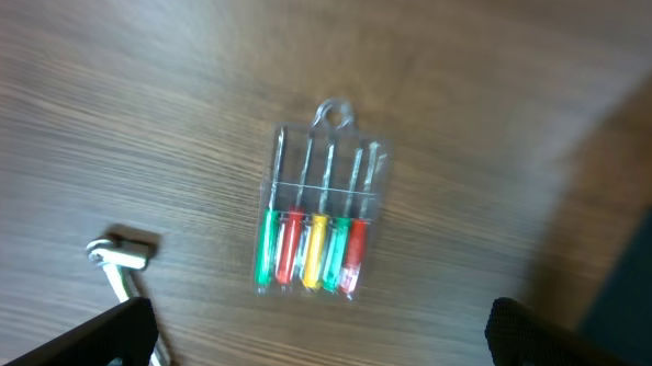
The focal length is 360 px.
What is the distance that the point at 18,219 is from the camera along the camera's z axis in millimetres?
222

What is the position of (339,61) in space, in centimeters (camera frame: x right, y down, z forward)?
(0.8, -7.0, 20.6)

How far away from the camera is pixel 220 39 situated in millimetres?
198

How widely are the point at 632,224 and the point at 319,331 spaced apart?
0.241m

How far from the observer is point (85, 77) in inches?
7.82

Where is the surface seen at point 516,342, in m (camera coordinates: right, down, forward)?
(0.044, 0.037, 0.082)

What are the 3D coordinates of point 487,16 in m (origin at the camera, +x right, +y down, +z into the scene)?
(0.093, -0.095, 0.204)

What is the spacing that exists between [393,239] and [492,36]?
0.456 ft

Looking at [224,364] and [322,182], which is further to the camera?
[224,364]

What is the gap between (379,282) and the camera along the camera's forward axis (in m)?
0.255

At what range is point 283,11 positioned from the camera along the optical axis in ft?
0.641

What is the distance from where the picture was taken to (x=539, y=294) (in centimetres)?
26.9

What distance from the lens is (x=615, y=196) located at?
0.810 feet

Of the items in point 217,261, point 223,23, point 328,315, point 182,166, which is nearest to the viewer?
point 223,23

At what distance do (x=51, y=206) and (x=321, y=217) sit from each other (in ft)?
0.559

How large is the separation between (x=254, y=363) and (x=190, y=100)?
200mm

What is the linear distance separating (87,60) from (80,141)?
0.047 m

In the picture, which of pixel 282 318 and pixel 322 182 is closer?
pixel 322 182

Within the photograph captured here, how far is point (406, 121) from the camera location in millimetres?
219

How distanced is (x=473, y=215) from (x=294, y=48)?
16.0 centimetres

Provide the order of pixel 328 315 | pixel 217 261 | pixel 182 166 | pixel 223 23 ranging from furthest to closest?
pixel 328 315, pixel 217 261, pixel 182 166, pixel 223 23

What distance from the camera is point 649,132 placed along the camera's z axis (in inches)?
9.17

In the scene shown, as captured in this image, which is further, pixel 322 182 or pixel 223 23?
pixel 322 182
